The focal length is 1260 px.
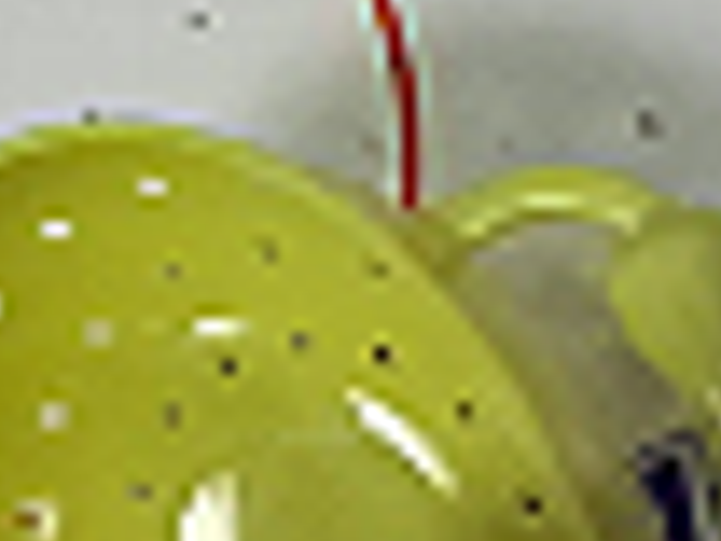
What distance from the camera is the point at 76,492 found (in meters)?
0.188

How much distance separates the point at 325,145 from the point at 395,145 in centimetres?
1.2

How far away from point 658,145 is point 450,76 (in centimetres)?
3.1

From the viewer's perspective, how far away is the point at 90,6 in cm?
20.9

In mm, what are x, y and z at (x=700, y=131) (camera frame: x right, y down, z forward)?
(41, -17, 154)

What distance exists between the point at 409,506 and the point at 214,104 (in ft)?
0.228

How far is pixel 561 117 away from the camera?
164 millimetres

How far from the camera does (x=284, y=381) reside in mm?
177

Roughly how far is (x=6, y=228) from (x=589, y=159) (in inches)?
2.97

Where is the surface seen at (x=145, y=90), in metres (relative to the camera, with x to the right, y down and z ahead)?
(-0.035, -0.029, 0.203)

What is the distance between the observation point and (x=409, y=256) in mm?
115

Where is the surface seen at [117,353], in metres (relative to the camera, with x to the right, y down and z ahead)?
(-0.035, 0.012, 0.181)

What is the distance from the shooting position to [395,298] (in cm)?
15.4

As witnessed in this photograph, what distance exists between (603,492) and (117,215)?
0.077 m

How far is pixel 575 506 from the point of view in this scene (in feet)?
0.359

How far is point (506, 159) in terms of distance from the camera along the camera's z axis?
168 millimetres

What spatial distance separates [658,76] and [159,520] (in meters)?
0.096

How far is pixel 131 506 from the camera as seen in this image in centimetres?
18.7
